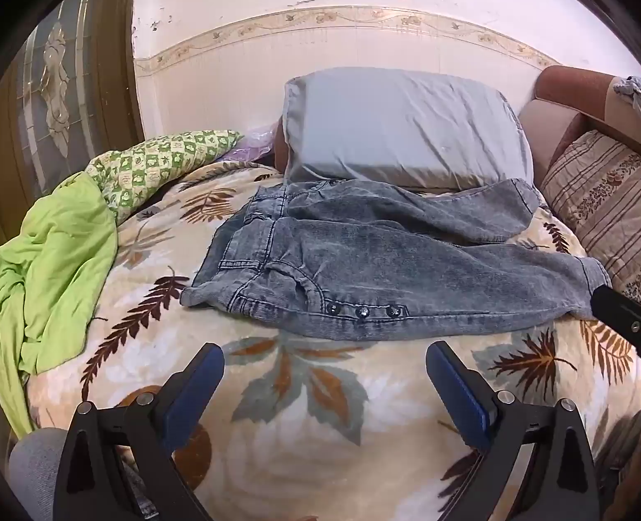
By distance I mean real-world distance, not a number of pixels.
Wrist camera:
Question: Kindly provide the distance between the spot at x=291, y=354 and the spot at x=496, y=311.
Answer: The spot at x=291, y=354 and the spot at x=496, y=311 are 23.7 centimeters apart.

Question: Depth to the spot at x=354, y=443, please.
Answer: The image puts the spot at x=354, y=443 at a depth of 16.3 centimeters.

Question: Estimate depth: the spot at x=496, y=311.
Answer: The depth of the spot at x=496, y=311 is 24.9 centimeters.

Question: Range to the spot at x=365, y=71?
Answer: The camera is separated from the spot at x=365, y=71 by 54.2 centimeters.

